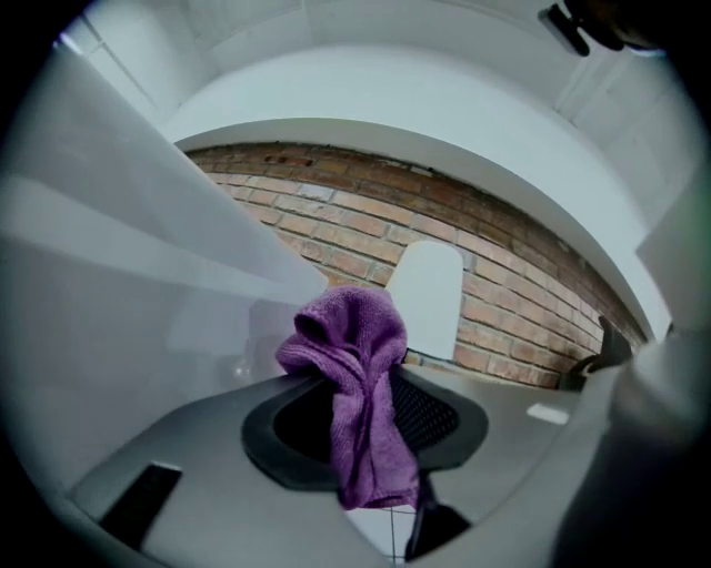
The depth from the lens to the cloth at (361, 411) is 8.1 cm.
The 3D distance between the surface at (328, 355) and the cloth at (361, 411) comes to 3.9 cm.
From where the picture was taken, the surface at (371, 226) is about 43.0 cm away.
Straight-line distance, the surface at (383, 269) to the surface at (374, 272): 2.3 cm.
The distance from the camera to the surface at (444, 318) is 22.6 cm.
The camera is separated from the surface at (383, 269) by 40.7 cm.
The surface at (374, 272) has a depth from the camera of 40.7 cm.
